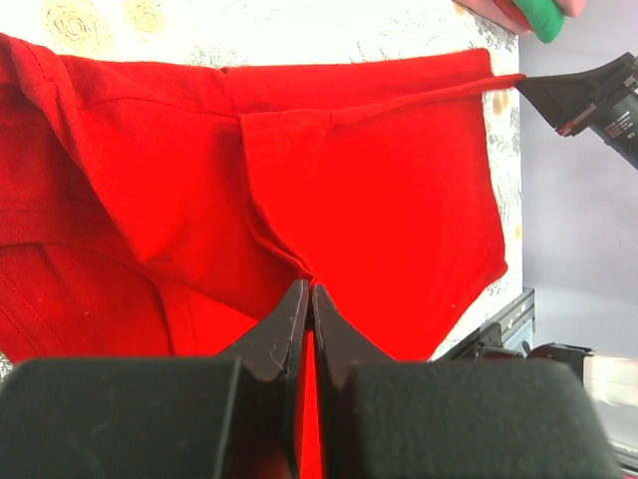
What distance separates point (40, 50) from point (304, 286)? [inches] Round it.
Around 7 in, point to point.
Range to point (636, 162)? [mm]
Estimated at 473 mm.
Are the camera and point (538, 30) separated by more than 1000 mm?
no
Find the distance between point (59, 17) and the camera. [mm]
Depth: 200 mm.
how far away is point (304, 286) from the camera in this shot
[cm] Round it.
I'd estimate 14 cm.
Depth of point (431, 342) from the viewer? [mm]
Close to 491 mm.
